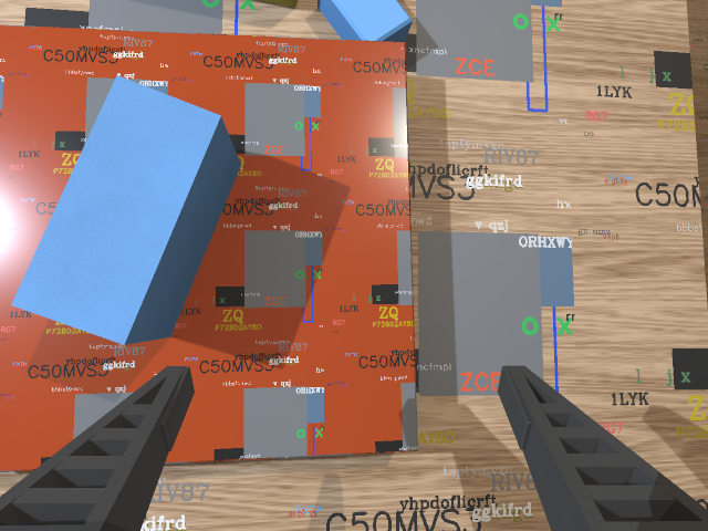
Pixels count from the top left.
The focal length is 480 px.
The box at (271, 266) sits 203 mm from the camera.
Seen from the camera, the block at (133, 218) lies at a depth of 149 mm.
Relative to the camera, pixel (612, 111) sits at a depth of 261 mm.
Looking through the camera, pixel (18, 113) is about 199 mm away.
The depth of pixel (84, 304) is 145 mm.
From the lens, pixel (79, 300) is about 145 mm away.
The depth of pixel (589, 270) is 250 mm.
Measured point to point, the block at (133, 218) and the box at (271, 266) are 66 mm apart.
